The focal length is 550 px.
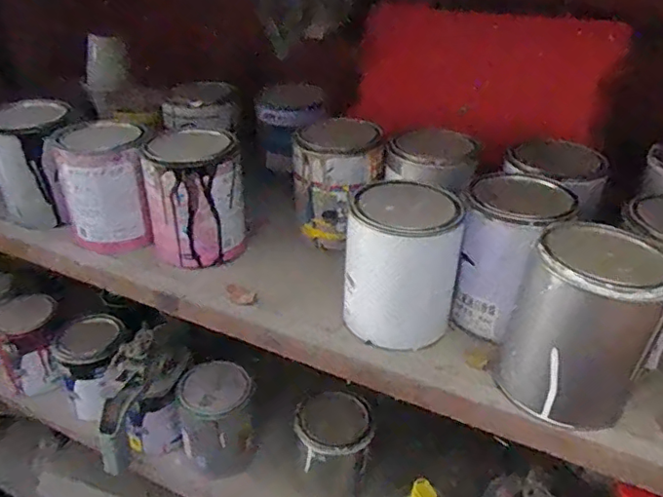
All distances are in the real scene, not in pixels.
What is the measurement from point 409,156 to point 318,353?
0.235 m

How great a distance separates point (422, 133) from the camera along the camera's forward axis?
618mm

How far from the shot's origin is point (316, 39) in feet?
2.764

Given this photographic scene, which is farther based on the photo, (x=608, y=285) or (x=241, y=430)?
(x=241, y=430)

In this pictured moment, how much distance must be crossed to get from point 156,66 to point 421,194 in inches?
23.33

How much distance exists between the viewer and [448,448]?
74.4 centimetres

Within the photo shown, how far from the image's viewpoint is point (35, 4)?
759 mm

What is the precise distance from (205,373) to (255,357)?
0.251 feet

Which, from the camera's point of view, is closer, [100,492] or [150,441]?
[150,441]

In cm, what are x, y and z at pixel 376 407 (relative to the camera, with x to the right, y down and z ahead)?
(6.4, 22.7, 77.6)

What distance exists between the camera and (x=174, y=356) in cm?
78.4

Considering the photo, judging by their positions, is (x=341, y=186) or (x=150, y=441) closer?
(x=341, y=186)

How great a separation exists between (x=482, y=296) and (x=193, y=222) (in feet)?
1.018

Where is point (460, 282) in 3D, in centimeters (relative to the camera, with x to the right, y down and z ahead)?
(12.6, 3.3, 53.1)

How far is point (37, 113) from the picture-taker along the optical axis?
2.356ft

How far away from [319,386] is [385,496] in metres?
0.173

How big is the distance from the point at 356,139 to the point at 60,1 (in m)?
0.479

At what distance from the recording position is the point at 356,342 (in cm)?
52.1

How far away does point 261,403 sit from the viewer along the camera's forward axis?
2.624ft

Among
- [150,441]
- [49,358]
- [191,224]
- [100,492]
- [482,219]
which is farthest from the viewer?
[100,492]

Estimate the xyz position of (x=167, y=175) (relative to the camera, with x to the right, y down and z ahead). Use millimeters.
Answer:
(-172, -76, 572)

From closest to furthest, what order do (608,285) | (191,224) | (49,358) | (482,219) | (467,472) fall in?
(608,285), (482,219), (191,224), (467,472), (49,358)

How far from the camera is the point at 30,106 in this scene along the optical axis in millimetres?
714
